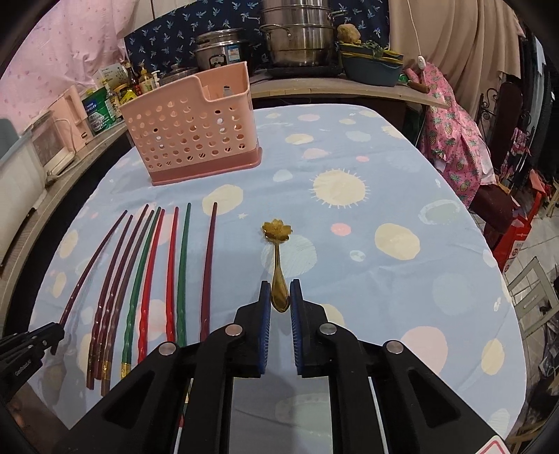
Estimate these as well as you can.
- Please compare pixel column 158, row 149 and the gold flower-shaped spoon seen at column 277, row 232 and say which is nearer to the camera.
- the gold flower-shaped spoon seen at column 277, row 232
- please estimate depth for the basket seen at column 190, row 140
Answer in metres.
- 0.251 m
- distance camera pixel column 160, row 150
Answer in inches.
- 10.2 in
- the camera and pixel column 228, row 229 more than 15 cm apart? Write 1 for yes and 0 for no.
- 1
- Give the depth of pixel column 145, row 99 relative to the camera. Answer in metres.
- 0.195 m
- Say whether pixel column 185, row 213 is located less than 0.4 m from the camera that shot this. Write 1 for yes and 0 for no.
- 1
